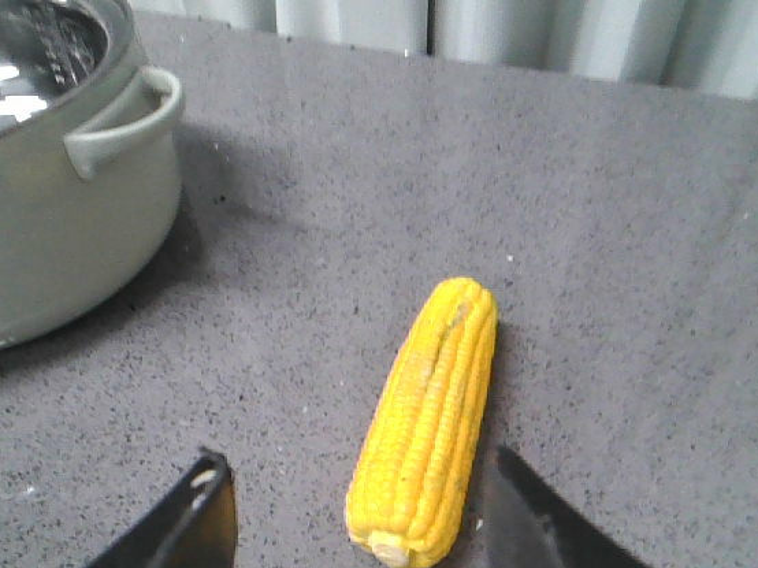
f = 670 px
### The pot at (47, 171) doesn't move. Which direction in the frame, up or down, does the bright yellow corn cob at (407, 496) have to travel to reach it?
up

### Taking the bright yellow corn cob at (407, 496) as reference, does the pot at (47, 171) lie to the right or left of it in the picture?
left

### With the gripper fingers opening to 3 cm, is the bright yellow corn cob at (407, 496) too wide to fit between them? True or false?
True.

